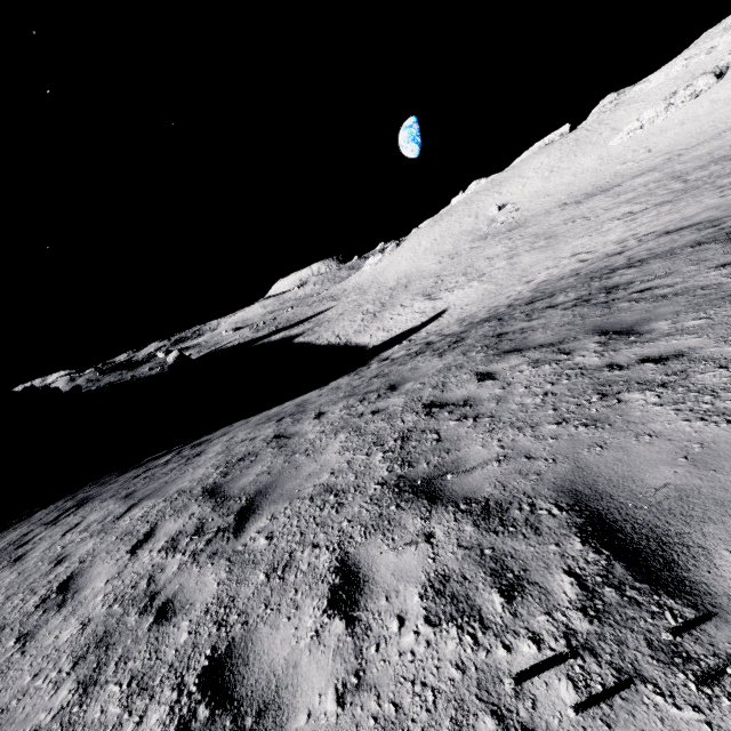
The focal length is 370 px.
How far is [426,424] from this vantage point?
515 centimetres

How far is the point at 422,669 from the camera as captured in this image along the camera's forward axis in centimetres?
206

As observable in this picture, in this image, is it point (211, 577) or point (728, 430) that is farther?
point (211, 577)

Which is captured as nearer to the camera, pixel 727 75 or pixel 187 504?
pixel 187 504

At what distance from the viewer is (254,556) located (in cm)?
377

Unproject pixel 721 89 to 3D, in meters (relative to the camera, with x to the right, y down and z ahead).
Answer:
(43.26, -33.54, 44.44)

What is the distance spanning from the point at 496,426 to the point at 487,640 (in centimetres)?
250

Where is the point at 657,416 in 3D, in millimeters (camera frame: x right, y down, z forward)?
(2584, 450, 3236)

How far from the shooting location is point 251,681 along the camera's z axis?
2.46 meters

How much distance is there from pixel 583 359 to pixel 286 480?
452 centimetres

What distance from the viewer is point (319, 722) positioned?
6.71ft

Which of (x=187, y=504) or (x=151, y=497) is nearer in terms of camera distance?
(x=187, y=504)

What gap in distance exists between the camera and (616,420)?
11.2 feet

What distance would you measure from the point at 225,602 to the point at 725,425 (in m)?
4.38

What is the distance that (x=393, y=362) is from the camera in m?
13.7

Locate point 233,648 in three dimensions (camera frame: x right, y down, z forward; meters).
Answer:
(-1.00, 2.15, 2.78)

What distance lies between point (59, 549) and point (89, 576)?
2578 millimetres

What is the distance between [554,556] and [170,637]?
320 centimetres

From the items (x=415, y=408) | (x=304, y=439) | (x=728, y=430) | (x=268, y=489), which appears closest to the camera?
(x=728, y=430)

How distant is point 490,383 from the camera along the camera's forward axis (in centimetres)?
566

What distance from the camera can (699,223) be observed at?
1146 centimetres

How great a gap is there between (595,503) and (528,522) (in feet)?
1.58

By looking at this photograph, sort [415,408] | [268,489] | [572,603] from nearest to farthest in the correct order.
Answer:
[572,603], [268,489], [415,408]
